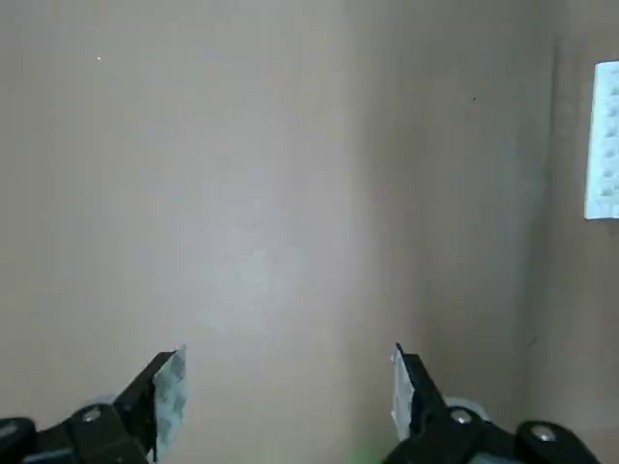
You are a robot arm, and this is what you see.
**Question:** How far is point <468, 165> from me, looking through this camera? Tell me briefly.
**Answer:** 55.0 centimeters or so.

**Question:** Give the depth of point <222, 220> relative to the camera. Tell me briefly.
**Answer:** About 57.6 centimeters from the camera.

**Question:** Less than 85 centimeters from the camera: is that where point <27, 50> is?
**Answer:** yes

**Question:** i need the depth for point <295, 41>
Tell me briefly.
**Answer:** Close to 52.1 centimeters.

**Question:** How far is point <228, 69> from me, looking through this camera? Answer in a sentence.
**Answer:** It's 53.1 centimeters away.

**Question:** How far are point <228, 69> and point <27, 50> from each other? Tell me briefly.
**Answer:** 28.9 centimeters

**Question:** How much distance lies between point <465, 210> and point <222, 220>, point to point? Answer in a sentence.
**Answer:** It's about 36.8 centimeters.

